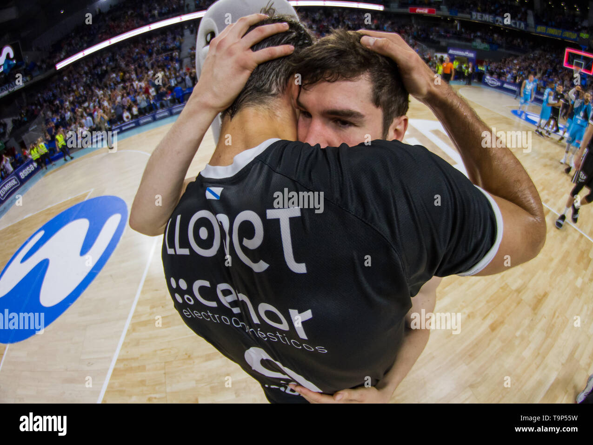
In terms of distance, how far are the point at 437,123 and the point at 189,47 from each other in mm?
17617

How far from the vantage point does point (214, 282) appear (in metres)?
1.03

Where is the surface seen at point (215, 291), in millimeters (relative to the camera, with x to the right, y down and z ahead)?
(-272, 231, 1051)

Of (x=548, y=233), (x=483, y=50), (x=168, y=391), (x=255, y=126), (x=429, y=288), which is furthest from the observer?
(x=483, y=50)

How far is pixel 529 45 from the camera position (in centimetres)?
2140

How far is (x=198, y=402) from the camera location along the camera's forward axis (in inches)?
146

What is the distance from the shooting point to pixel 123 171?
939 centimetres

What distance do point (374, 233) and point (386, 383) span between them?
3.37ft

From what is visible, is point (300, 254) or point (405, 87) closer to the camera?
point (300, 254)

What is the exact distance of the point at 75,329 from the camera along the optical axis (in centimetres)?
493

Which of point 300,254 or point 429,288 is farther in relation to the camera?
point 429,288

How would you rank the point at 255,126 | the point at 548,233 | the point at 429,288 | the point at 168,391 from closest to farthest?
the point at 255,126 → the point at 429,288 → the point at 168,391 → the point at 548,233

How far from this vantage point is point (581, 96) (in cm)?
838

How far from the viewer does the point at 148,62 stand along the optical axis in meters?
19.2

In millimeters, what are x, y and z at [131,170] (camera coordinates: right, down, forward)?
(-4873, -1548, 9322)

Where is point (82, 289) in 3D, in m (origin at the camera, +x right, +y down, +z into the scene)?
(-3.78, 1.18, 5.56)

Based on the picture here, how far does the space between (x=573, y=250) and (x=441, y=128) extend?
5.47 metres

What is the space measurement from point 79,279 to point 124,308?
1342 millimetres

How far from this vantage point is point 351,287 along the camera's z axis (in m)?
0.84

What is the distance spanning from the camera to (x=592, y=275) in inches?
199

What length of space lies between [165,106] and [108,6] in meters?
7.78

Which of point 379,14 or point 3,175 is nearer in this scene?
point 3,175

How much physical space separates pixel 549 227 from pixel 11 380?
9272mm
